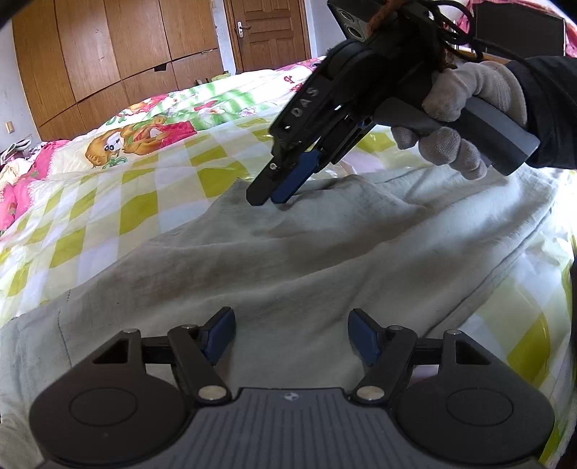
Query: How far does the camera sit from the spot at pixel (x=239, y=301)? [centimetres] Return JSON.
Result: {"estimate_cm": 16.0}
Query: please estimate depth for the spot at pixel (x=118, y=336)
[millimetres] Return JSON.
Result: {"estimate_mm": 83}
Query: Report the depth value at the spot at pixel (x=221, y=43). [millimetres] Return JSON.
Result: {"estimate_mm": 2075}
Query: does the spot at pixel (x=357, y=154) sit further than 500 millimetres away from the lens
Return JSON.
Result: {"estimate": false}
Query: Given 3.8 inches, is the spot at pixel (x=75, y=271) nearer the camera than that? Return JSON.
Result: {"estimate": false}
